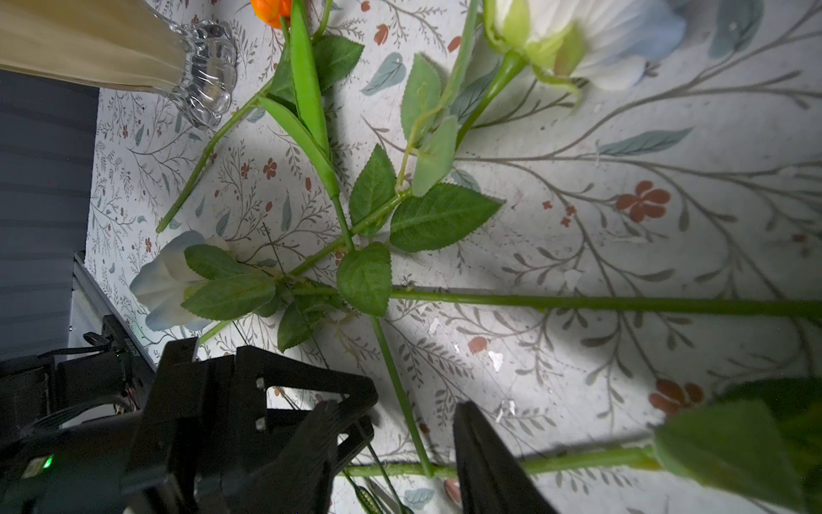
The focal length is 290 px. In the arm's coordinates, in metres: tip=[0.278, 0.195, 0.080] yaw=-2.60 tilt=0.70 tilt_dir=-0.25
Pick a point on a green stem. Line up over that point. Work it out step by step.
Green stem: pixel (400, 391)
Where the gripper would land: (466, 353)
Gap right in the image ≈ -0.039 m
Gap up in the image ≈ -0.026 m
Image right, in the arm's axes = (cos(yaw), sin(yaw)) = (cos(-2.60), sin(-2.60)) = (-0.857, -0.516)
Image up, in the arm's axes = (-sin(yaw), cos(yaw)) = (0.516, -0.857)
Move = gap right × image right + gap up × image up = -0.039 × (-0.857, -0.516) + (-0.026) × (0.516, -0.857) = (0.020, 0.042) m
Target = tip + move = (0.278, 0.195) + (0.020, 0.042) = (0.298, 0.237) m
Length of the move = √(0.020² + 0.042²) = 0.047 m
Already lined up (within 0.02 m)? 0.047 ≥ 0.02, so no
